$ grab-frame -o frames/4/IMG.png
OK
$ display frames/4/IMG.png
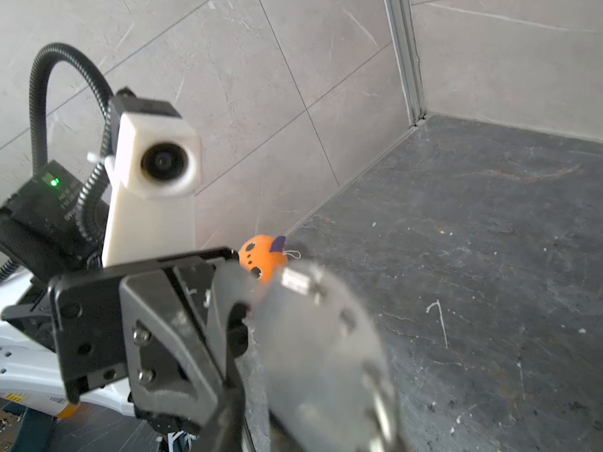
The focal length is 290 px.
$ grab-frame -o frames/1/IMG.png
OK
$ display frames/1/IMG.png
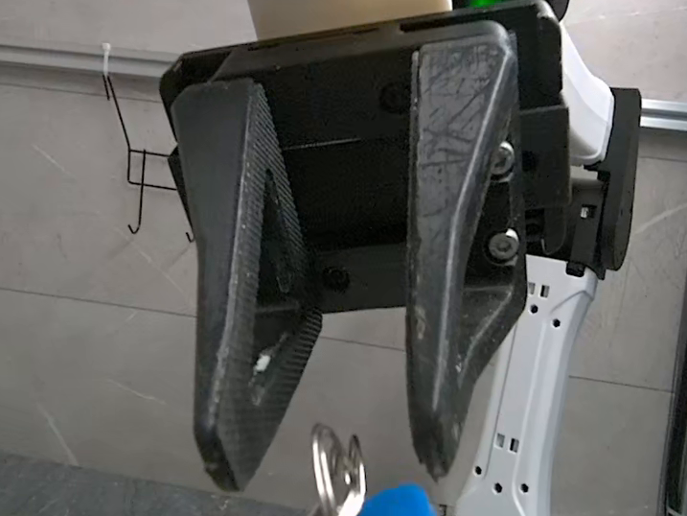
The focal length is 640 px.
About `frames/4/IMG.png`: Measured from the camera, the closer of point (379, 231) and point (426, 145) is point (379, 231).
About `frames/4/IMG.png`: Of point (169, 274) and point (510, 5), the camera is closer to point (169, 274).
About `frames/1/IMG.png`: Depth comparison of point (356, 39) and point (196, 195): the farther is point (356, 39).
